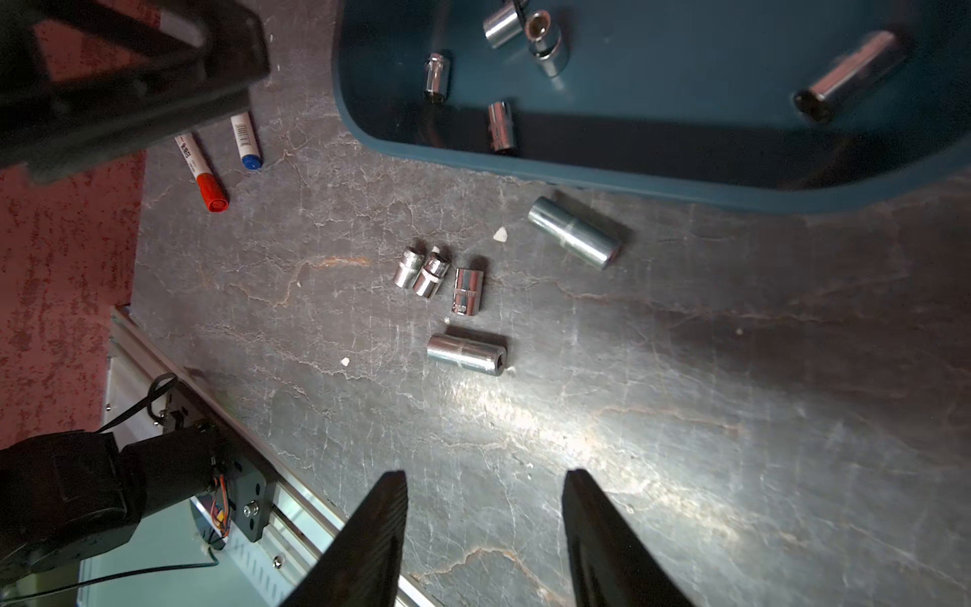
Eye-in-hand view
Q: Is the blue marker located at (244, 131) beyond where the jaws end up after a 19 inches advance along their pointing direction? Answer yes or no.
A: No
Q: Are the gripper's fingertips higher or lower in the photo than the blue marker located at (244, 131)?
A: Lower
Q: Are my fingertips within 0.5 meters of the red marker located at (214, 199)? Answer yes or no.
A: Yes
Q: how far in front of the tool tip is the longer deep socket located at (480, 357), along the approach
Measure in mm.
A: 100
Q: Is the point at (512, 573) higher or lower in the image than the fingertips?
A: Lower
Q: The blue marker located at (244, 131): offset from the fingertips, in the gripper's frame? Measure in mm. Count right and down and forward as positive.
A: -216, -76, 277
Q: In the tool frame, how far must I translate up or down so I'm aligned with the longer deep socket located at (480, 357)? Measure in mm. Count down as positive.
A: 29
